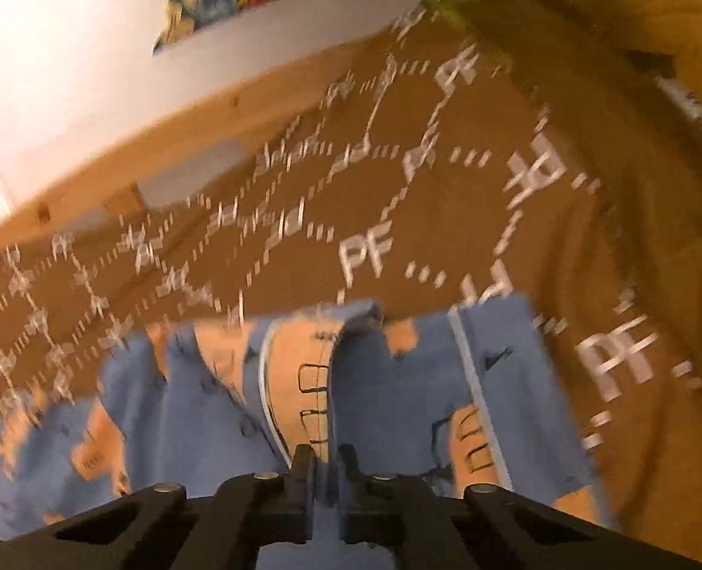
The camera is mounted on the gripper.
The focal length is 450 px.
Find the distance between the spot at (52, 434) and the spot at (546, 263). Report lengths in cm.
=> Looks like 35.7 cm.
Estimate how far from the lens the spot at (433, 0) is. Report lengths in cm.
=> About 33.0 cm from the camera.
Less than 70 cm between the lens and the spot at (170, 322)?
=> Yes
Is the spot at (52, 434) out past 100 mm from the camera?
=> Yes
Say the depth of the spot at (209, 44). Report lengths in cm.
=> Roughly 48.1 cm from the viewpoint.
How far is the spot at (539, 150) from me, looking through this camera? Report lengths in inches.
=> The depth is 8.7 in.
